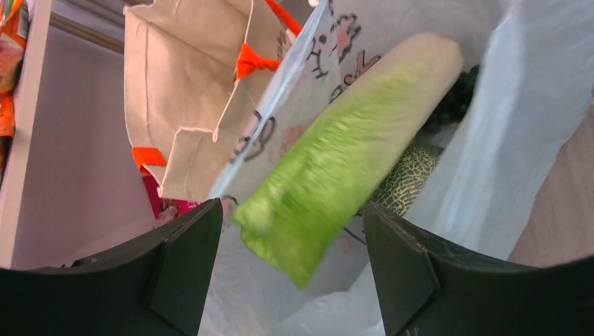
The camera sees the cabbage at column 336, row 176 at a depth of 22.9 cm.
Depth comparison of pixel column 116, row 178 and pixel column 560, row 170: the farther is pixel column 116, row 178.
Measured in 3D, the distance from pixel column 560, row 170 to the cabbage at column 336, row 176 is 24.5 cm.
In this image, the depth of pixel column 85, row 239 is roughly 57.1 cm.
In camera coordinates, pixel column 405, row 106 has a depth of 24.1 cm.
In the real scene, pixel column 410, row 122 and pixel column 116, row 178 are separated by 61.2 cm, point to point.
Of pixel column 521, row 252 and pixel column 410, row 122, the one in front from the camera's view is pixel column 410, row 122.
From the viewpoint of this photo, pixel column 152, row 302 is 7.8 cm away.
